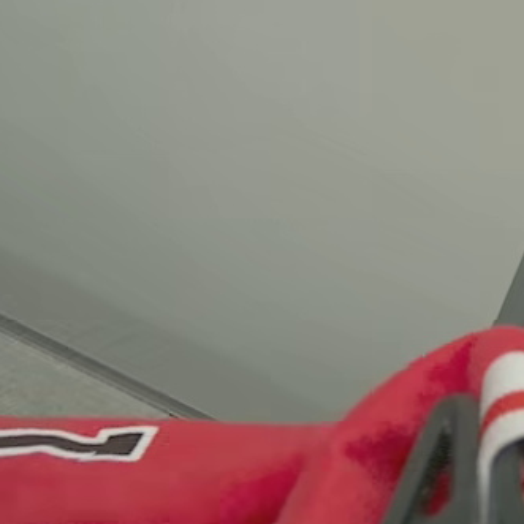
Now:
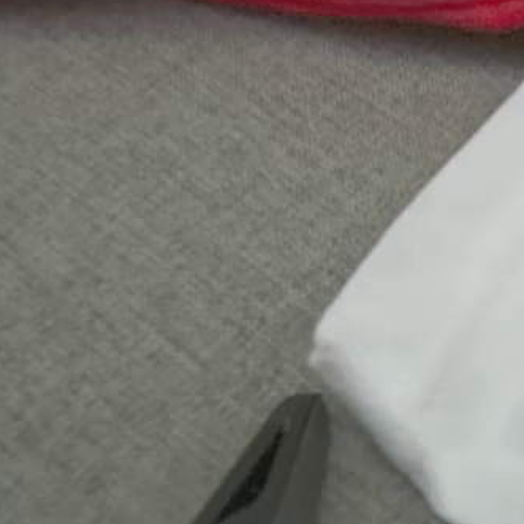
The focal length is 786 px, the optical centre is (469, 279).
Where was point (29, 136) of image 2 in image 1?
out of view
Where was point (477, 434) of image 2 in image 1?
out of view
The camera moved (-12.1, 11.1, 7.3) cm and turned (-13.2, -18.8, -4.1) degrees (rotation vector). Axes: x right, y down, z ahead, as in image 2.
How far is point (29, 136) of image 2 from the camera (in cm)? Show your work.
Same point in image 1: out of view, so can't triangulate
Depth: about 11.9 cm
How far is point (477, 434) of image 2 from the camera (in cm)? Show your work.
Same point in image 1: out of view, so can't triangulate
Depth: about 9.8 cm
